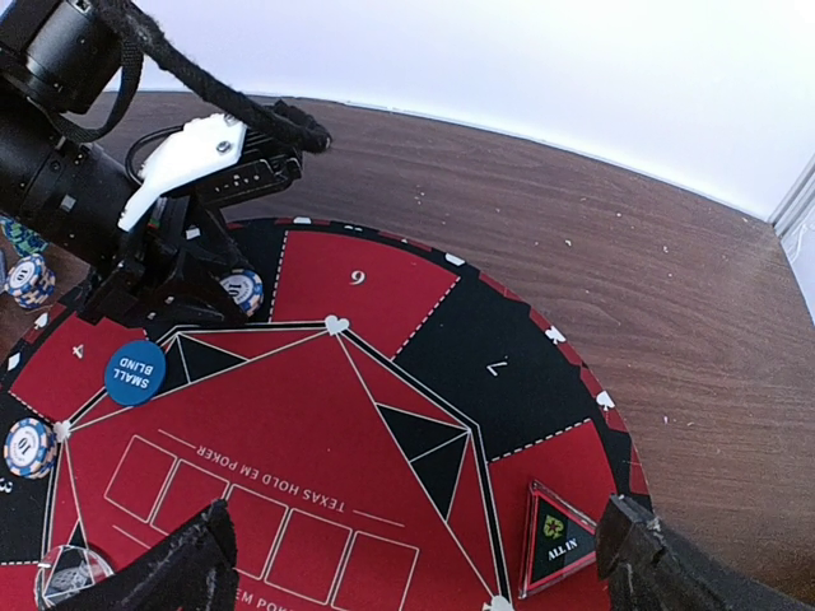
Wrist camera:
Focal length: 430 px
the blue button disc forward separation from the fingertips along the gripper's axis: 143 mm
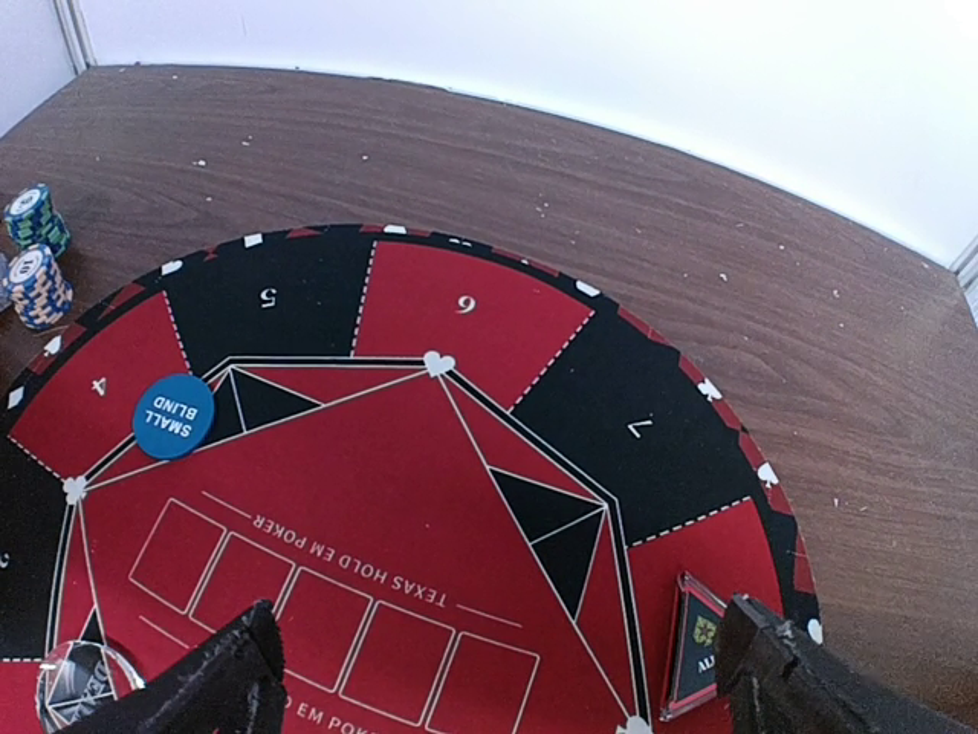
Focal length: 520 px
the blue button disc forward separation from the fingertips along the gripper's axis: 137 mm
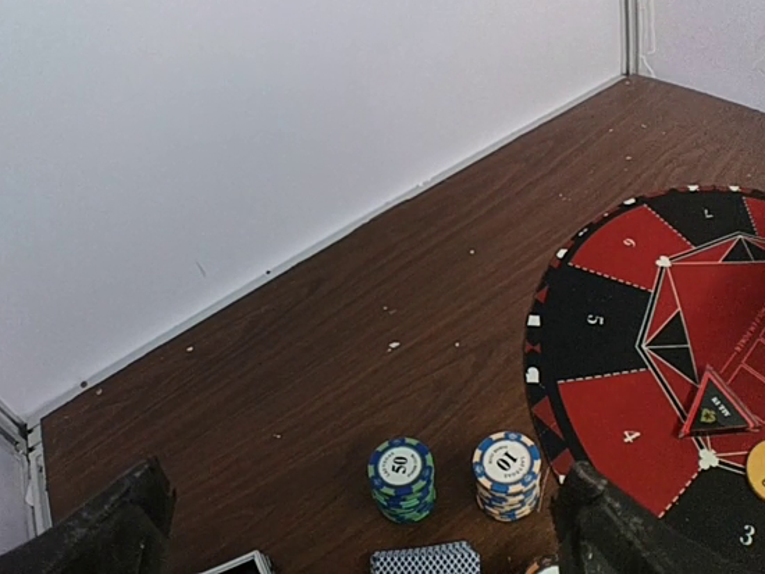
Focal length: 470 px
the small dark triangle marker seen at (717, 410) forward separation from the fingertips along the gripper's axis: 130 mm
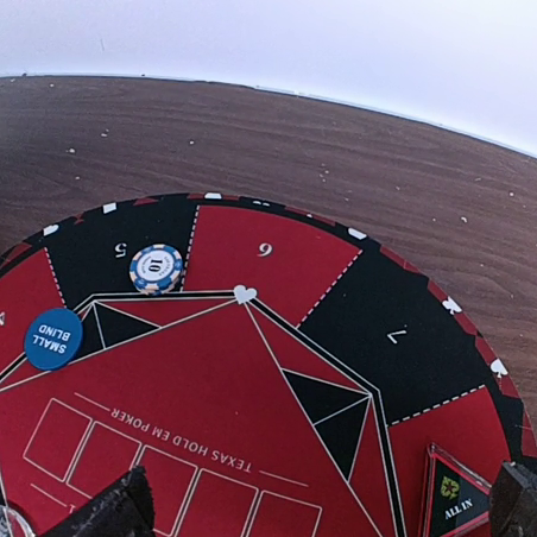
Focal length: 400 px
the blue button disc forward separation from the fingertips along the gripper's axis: 139 mm
